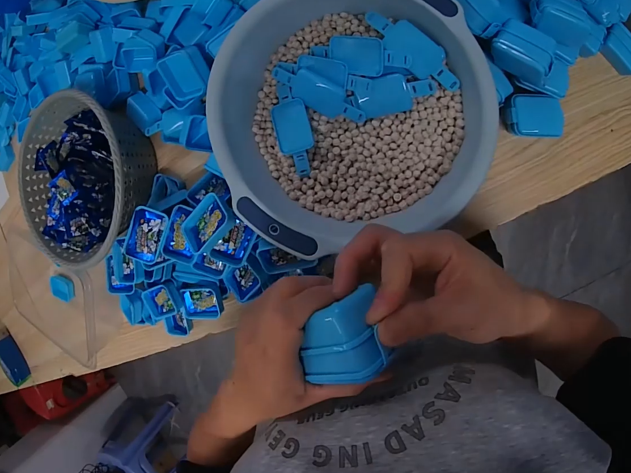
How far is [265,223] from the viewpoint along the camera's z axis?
321 mm

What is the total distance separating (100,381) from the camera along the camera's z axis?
5.230ft

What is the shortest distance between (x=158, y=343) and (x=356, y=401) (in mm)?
415

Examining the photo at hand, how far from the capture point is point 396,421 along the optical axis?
188 millimetres

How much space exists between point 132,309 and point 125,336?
0.095m

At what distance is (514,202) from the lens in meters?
0.341

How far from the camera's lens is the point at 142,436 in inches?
49.90

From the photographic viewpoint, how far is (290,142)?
0.354 metres

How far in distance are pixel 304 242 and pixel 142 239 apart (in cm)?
18.2

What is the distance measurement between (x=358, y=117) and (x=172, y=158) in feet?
0.807

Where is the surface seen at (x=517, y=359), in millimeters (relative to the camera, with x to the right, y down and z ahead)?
(223, 127, 316)

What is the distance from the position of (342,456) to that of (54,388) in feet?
6.118

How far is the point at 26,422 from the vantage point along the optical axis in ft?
4.522

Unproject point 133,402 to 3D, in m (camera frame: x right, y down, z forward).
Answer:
(-1.083, 1.006, 1.727)

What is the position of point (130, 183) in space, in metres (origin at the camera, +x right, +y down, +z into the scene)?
(-0.209, -0.064, 0.356)

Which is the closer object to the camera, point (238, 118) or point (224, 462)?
point (224, 462)

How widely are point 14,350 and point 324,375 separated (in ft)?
3.451

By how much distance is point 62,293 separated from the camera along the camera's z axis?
529 millimetres

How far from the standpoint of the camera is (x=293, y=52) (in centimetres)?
33.4
